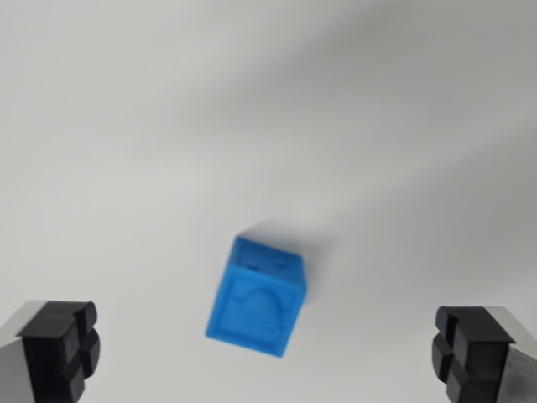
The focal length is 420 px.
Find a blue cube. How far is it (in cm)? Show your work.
Location: (262, 291)
Opposite edges: (245, 346), (275, 248)
Size in the image = √((275 − 245)² + (346 − 248)²) = 102 px
Actual size ≈ 7.0 cm
Distance from the camera = focal length × actual size / size in the image = 420 × 7.0 / 102 = 28.8 cm
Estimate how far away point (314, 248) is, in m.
0.314
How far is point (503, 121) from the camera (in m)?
0.289
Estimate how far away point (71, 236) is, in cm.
31.2
